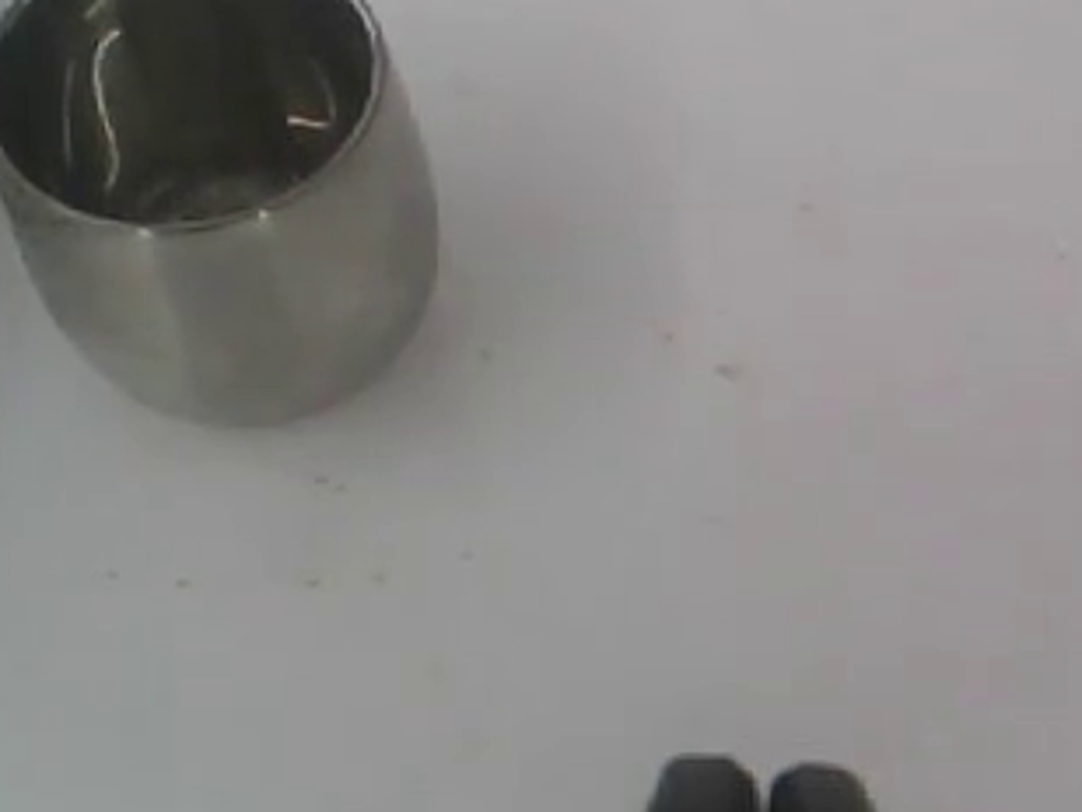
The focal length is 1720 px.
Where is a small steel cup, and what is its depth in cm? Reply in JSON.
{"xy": [211, 173], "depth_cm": 39.5}
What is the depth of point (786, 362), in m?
0.400
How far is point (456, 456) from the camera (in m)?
0.384
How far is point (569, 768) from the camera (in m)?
0.346
